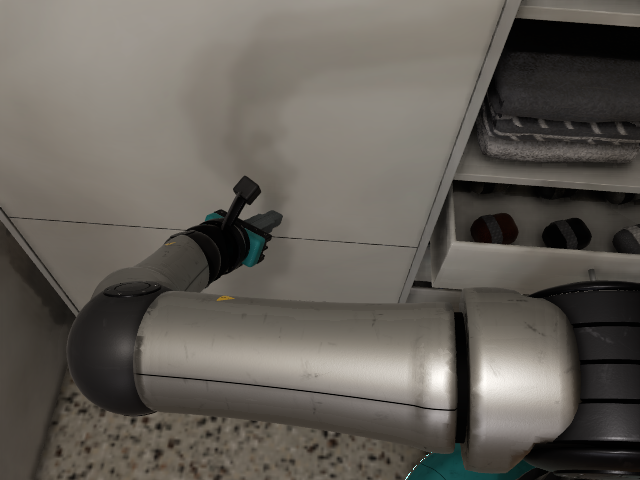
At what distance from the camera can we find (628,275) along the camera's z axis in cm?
103.2

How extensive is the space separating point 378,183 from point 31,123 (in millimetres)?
491

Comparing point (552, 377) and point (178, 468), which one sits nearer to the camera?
point (552, 377)

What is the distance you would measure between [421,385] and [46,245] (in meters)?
0.97

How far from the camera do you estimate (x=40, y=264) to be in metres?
1.16

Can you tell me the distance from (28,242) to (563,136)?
3.114ft

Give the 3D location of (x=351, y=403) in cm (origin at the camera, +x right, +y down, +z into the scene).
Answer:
(1.7, 8.9, 32.3)

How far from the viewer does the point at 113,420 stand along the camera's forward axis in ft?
4.73

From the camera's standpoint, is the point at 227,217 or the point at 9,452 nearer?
the point at 227,217

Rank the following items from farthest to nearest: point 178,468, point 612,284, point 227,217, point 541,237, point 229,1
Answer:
point 178,468 > point 541,237 > point 227,217 > point 229,1 > point 612,284

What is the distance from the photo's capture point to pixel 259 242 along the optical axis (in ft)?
2.43

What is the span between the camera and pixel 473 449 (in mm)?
301

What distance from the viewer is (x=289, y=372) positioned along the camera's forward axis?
333 mm

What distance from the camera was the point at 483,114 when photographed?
3.099 ft

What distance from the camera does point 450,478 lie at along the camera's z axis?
40.45 inches

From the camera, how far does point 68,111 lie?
2.565ft

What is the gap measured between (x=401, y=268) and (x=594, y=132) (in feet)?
1.29

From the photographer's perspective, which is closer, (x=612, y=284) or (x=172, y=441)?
(x=612, y=284)

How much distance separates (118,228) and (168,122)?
31.7 cm

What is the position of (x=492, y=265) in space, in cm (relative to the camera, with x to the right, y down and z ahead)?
(30.1, 4.4, 103.2)

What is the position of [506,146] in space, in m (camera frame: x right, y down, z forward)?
(0.298, -0.149, 0.944)

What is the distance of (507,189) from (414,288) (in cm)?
32.1

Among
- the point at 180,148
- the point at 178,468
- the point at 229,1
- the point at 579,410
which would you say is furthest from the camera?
the point at 178,468
